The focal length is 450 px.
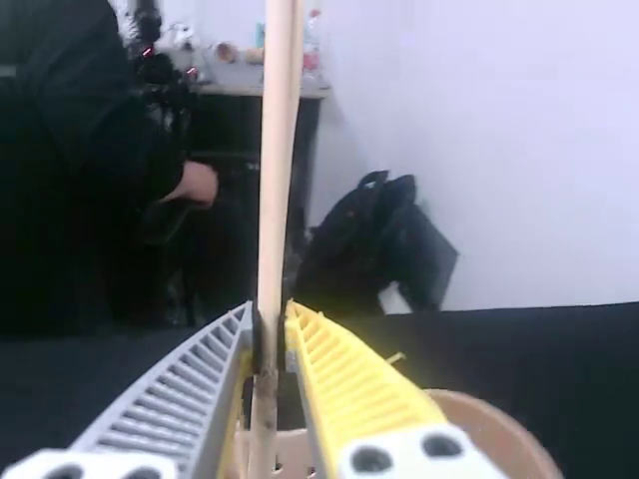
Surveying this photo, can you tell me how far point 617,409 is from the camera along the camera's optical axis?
0.45 metres

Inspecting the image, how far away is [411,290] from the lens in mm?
1166

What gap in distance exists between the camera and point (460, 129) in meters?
0.98

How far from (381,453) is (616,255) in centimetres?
72.3

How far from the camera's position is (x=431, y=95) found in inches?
42.60

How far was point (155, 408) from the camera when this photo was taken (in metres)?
0.09

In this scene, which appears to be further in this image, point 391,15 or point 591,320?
point 391,15

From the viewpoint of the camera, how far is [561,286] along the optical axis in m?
0.75

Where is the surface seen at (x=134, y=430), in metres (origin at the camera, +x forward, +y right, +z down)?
(0.080, -0.030, 0.035)

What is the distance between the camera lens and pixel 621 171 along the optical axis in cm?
63.8

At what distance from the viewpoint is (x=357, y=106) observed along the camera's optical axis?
4.857 ft

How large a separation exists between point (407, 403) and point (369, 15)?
146.1cm

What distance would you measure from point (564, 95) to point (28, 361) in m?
0.81

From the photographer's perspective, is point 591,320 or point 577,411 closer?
point 577,411

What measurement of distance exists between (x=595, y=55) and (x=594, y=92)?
0.176 feet

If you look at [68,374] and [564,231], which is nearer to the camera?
[68,374]

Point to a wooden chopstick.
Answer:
(278, 149)

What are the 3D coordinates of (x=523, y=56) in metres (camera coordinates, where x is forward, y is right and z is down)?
(0.805, 0.381, -0.313)
